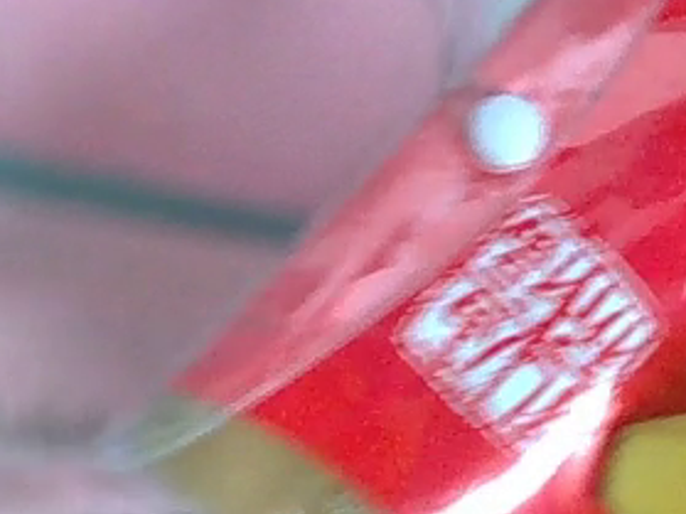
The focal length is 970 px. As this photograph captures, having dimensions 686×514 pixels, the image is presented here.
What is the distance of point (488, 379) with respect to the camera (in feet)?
0.543

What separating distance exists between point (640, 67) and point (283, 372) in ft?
0.273

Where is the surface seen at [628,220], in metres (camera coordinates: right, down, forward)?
(0.051, -0.007, 0.172)

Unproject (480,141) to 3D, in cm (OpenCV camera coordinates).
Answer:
(2.4, -2.0, 16.6)

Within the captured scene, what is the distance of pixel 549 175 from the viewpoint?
16.8 centimetres

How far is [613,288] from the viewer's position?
0.171 m

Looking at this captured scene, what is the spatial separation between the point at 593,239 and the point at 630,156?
17 millimetres

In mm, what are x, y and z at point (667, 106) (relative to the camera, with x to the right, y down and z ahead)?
(59, -27, 173)

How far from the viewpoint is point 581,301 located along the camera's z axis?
0.170 meters

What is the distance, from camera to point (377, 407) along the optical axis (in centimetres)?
16.2

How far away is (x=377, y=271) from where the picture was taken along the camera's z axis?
16.3 cm

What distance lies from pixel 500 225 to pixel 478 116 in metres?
0.019

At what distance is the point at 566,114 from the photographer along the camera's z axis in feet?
0.555

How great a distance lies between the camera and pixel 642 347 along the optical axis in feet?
0.571

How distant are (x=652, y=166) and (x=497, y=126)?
0.100 ft

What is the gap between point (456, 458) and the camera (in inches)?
6.49
